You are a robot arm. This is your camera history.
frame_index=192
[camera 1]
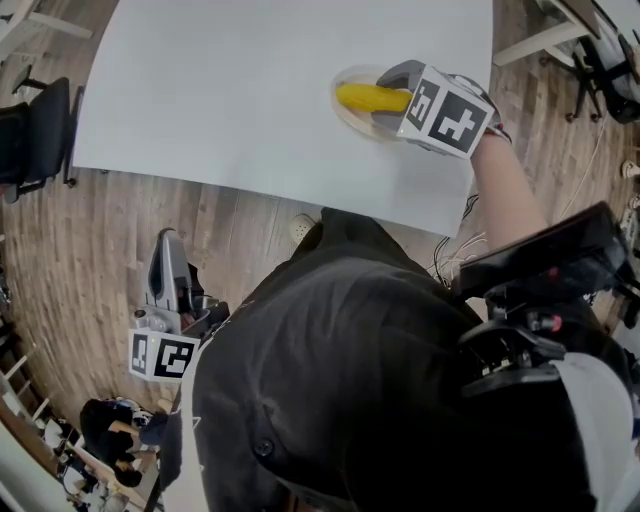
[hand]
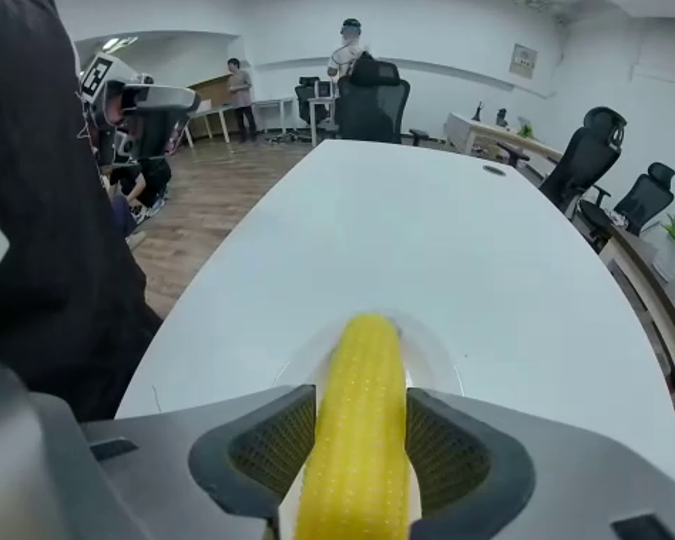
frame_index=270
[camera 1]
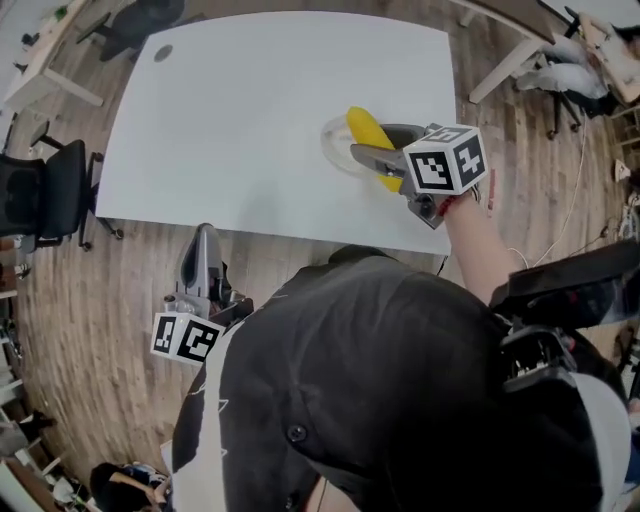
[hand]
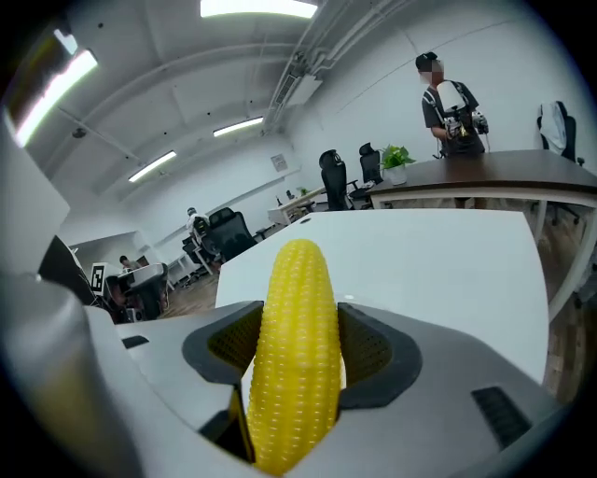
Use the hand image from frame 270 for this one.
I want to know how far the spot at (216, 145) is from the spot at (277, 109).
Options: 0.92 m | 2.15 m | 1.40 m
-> 2.15 m
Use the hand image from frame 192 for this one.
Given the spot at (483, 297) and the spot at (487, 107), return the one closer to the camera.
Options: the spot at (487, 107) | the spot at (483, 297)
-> the spot at (483, 297)
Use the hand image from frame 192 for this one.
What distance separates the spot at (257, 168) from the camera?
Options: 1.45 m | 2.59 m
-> 2.59 m
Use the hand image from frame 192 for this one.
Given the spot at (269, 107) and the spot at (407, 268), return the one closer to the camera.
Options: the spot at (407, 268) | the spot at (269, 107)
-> the spot at (407, 268)
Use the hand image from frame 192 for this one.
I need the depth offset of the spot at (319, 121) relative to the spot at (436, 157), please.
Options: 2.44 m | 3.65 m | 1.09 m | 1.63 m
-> 2.44 m
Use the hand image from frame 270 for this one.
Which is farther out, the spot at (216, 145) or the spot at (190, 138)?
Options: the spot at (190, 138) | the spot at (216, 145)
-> the spot at (216, 145)
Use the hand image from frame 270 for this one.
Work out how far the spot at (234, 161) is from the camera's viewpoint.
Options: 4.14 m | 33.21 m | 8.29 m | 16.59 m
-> 4.14 m
